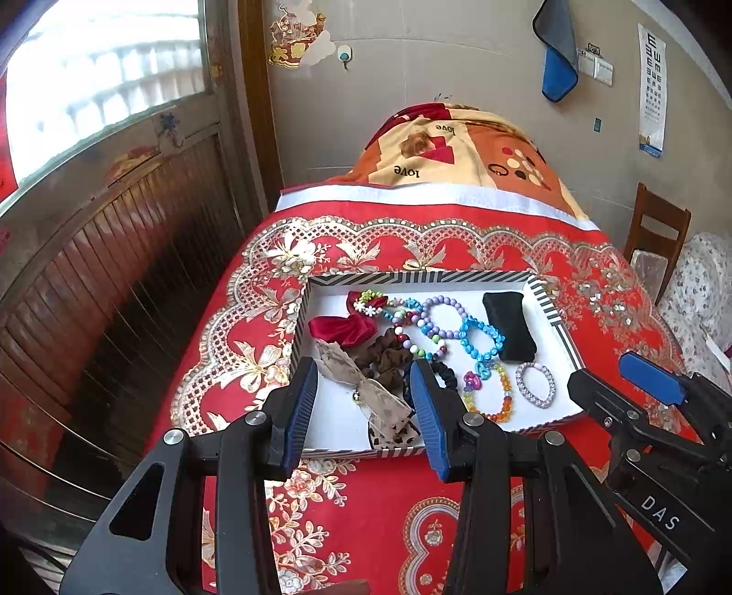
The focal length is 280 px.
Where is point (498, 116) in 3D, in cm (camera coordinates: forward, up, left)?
(59.4, 50.7, -37.7)

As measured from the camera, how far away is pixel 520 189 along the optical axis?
489mm

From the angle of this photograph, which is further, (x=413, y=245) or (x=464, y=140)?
(x=464, y=140)

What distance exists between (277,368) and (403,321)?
0.538 feet

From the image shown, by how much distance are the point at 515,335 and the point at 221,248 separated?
0.631 m

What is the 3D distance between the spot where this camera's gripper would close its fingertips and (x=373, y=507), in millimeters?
167

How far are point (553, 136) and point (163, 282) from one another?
1.068 meters

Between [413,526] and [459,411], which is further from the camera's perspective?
[413,526]

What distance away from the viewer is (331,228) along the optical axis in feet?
1.560

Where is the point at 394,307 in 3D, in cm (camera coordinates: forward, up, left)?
(37.4, -0.9, -4.3)

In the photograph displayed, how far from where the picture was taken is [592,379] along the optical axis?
10.2cm

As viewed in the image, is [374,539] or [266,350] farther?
[266,350]

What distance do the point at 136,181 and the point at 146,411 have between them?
0.378 m

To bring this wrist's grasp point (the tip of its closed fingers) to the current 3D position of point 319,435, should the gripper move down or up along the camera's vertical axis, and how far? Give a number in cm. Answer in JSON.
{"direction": "down", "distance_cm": 9.8}

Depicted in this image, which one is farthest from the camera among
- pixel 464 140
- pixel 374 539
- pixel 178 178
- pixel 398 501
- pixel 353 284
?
pixel 464 140

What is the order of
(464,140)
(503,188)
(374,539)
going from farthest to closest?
(464,140) → (503,188) → (374,539)

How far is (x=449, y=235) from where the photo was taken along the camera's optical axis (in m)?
0.450

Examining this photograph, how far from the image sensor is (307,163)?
0.786 meters

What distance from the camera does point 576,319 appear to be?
1.138 feet

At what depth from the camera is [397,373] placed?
28.5cm

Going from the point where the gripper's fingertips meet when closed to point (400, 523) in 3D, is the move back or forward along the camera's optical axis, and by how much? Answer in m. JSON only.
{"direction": "forward", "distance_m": 0.060}

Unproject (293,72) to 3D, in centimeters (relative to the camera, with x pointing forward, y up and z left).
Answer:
(57.3, 62.8, 19.0)

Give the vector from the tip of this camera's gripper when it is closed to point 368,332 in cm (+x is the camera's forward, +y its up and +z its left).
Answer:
(16.8, 0.1, -0.6)

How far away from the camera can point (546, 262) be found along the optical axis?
0.437m

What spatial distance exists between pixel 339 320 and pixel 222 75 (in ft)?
2.132

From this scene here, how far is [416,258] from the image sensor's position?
0.443 m

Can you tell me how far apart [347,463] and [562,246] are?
20.60 inches
